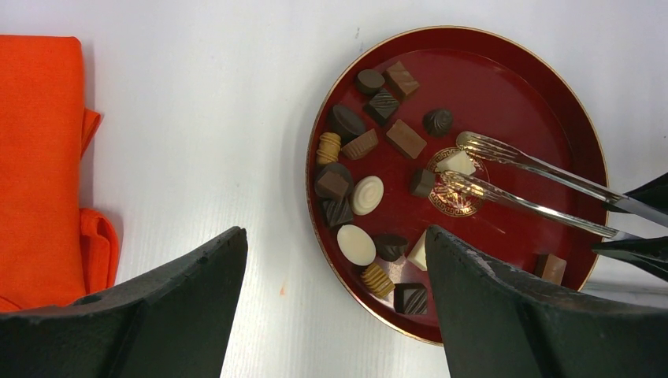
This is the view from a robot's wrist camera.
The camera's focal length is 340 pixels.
Prompt: Does a 0.074 m forward stroke of the gripper carry the fingertips past the chocolate at pixel column 381, row 106?
Response: nope

Prompt: State whether the gripper appears to the left or right of the chocolate at pixel column 381, row 106 in the photo.
Response: left

Prompt: Toward the gold emblem at pixel column 455, row 204 in the image: is the red plate at pixel column 511, row 101 moved up or down?
Response: down

Prompt: If the orange cloth at pixel column 59, row 242 stays put, which way does the red plate at pixel column 511, row 101 go to reach it, right or left?
Response: left

Prompt: To land on the chocolate at pixel column 381, row 106, should the orange cloth at pixel column 59, row 242 move up or down on screen?
Response: up

Prompt: From the camera's view, compared with the orange cloth at pixel column 59, row 242, is the gold emblem at pixel column 455, row 204 right or left?
Response: right

